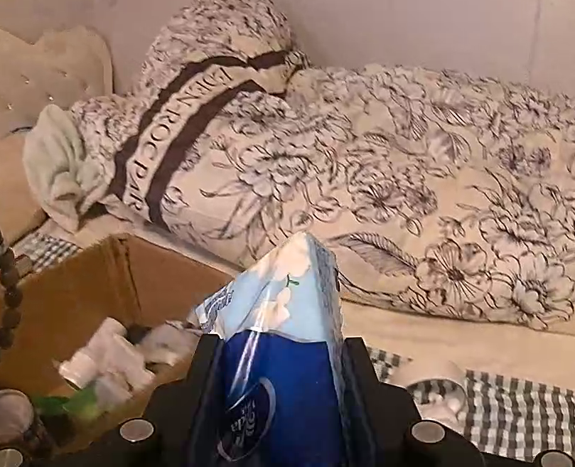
(1) Which is more close to camera, point (282, 64) or point (156, 355)?
Solution: Point (156, 355) is nearer the lens.
(2) distance camera point (349, 243)
(in meters)
Solution: Approximately 0.583 metres.
(3) So how far away from us is point (409, 45) in this picture? (in meters)
Solution: I'd say 1.135 metres.
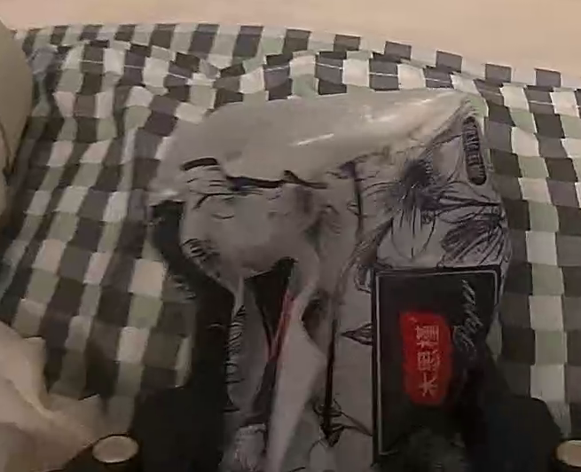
(4) Which is more close to camera, point (317, 412) or point (545, 181)?
Solution: Point (317, 412) is nearer the lens.
(5) distance camera point (109, 447)
(in meters)
Solution: Approximately 0.080 metres.
(6) So how far away from us is point (443, 287) in this picture? (in meters)
Solution: I'd say 0.103 metres.
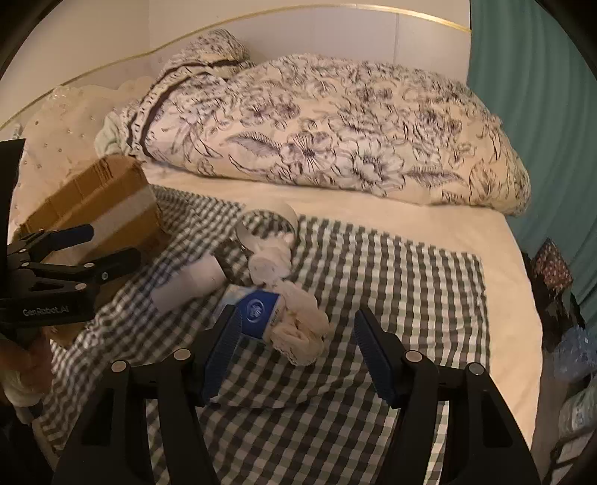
(7) Which is more close to camera, point (296, 336) or point (397, 191)?
Solution: Point (296, 336) is nearer the lens.
(8) distance camera point (191, 259)
(in meters)
Solution: Approximately 0.317 metres.
(9) So how far away from us is point (402, 369) in this picture? (in meters)
Solution: I'd say 0.066 metres.
